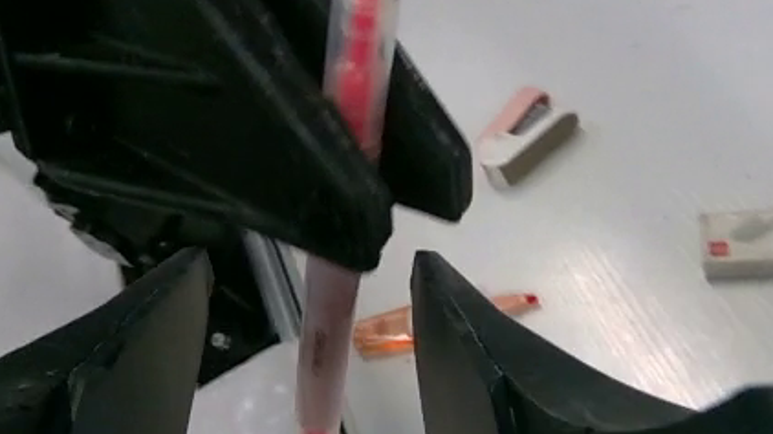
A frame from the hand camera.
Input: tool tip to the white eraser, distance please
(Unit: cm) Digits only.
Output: 30.1
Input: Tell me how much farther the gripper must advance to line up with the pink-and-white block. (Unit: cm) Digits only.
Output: 22.2
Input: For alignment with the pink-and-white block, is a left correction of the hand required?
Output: No.
